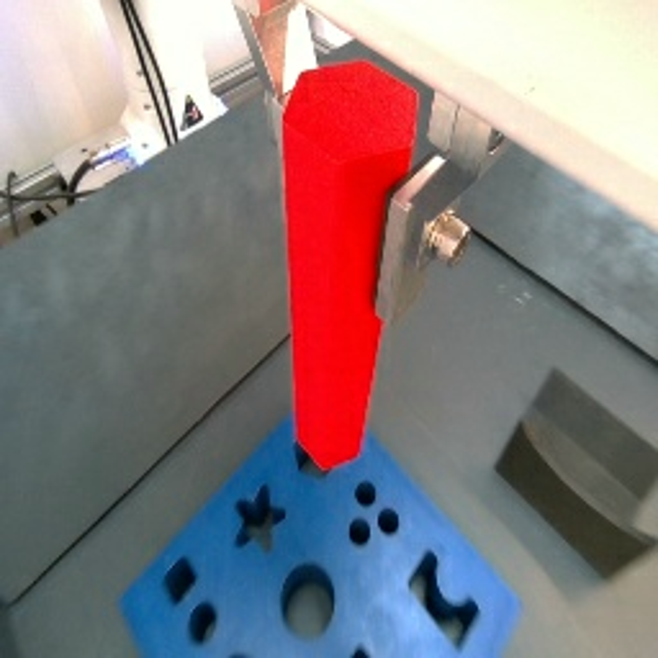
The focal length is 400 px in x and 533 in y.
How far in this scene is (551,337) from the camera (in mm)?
503

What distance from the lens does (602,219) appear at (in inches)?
19.90

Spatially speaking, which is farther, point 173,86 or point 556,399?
point 173,86

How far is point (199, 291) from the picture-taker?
1.462 feet

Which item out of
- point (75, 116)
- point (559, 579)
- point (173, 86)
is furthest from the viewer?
point (75, 116)

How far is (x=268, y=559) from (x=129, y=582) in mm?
144

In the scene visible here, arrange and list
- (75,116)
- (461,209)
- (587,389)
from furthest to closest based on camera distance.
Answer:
(75,116)
(461,209)
(587,389)

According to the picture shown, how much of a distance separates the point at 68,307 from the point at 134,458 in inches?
5.11

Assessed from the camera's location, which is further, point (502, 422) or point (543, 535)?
point (502, 422)

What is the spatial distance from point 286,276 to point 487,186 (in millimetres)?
315

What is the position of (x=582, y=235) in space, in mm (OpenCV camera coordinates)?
(339, -94, 518)

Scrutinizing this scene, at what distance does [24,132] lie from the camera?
0.722 metres

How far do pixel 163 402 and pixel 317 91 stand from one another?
0.366 metres

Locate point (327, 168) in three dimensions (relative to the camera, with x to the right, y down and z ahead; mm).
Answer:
(2, -35, 114)

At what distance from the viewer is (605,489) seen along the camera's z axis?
1.314 ft

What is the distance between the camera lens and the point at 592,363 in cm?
48.3

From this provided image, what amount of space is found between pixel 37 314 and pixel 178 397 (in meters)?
0.143

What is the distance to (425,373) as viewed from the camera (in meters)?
0.479

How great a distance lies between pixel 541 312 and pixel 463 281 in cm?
10.2

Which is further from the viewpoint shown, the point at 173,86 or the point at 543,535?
the point at 173,86

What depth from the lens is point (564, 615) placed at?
1.158 feet

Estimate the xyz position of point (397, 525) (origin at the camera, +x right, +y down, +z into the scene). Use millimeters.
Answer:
(68, 130, 359)

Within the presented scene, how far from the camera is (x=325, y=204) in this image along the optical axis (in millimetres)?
122
